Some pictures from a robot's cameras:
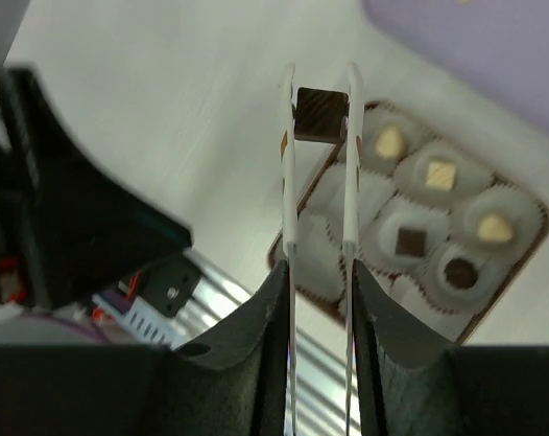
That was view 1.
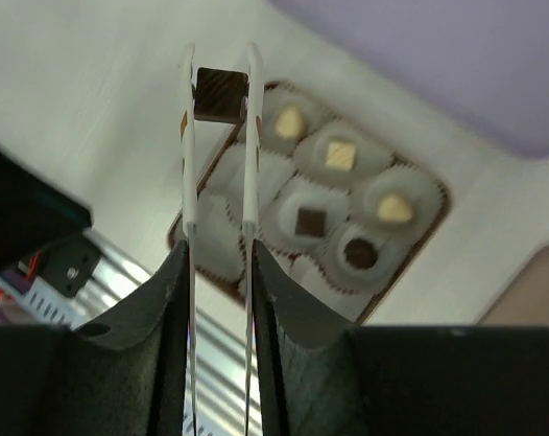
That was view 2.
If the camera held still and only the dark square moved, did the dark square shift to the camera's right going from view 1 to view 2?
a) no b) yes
a) no
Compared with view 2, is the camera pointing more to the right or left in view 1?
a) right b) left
b) left
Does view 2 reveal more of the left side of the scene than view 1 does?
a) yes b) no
b) no
